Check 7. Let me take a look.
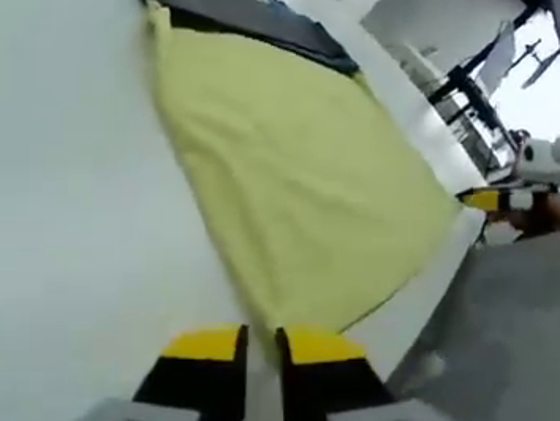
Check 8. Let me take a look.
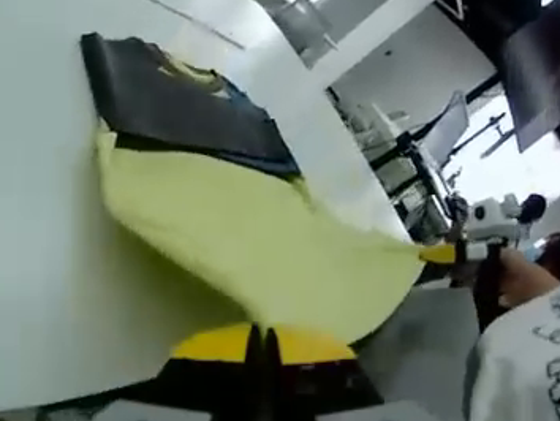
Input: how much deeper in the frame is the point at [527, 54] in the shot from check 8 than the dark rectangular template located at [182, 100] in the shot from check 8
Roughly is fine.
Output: Approximately 0.37 metres
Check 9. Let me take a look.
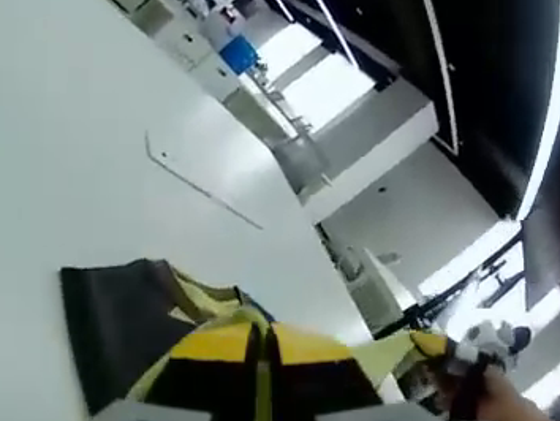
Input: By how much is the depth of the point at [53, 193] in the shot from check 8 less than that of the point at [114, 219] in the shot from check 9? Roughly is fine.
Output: 0.10 metres
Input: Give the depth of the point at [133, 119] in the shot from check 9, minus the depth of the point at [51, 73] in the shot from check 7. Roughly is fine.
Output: 0.33 metres
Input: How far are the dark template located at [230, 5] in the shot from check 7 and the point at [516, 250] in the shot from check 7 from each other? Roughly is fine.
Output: Approximately 0.44 metres
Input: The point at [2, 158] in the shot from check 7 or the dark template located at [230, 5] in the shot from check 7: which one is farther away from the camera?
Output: The dark template located at [230, 5] in the shot from check 7
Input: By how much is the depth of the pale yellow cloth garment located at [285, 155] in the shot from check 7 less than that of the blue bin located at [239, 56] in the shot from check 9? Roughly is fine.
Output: 2.34 metres
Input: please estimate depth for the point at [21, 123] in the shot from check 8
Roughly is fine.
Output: Approximately 0.19 metres
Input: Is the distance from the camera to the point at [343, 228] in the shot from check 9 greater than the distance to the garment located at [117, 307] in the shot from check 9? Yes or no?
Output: Yes
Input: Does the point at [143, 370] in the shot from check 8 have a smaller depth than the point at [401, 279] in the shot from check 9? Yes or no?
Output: Yes
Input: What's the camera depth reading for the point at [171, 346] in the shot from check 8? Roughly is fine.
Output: Approximately 0.21 metres
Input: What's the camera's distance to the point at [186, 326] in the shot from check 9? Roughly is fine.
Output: Approximately 0.28 metres
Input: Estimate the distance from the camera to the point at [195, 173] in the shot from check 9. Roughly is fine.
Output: Approximately 0.54 metres
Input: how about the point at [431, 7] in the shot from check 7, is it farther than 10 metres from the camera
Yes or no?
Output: No
